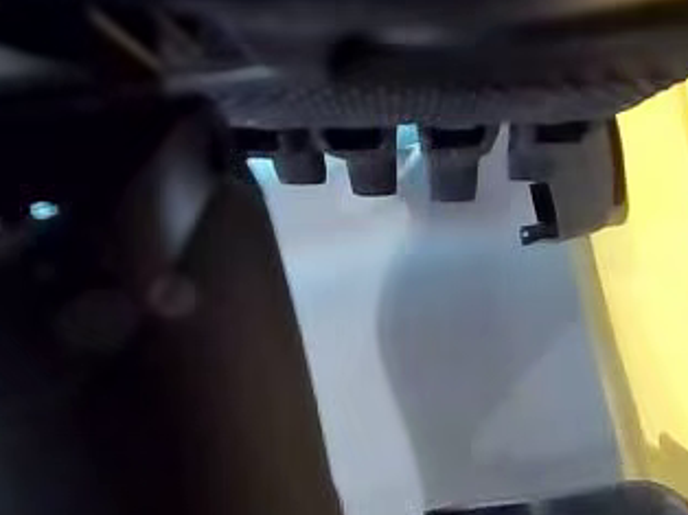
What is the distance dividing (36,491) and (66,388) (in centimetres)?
1.0

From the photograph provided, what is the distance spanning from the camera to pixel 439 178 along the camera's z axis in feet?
0.419

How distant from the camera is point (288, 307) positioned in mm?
79

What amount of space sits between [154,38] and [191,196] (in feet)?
0.050

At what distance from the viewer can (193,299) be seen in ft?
0.203

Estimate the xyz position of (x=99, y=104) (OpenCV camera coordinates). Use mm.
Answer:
(-23, -14, 62)

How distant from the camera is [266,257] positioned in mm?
74

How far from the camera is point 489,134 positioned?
4.57 inches

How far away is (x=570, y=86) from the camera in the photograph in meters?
0.071

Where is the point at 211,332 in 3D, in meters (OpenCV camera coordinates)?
(-0.013, 0.007, 0.064)

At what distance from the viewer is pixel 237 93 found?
0.233 ft

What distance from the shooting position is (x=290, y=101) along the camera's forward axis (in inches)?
2.96

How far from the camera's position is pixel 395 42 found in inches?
2.45

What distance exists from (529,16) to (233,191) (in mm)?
34

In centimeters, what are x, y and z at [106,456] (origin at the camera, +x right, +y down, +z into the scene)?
(-2.1, 1.7, 5.9)

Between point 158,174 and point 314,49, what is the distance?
1.9 cm

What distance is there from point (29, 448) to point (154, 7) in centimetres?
4.0
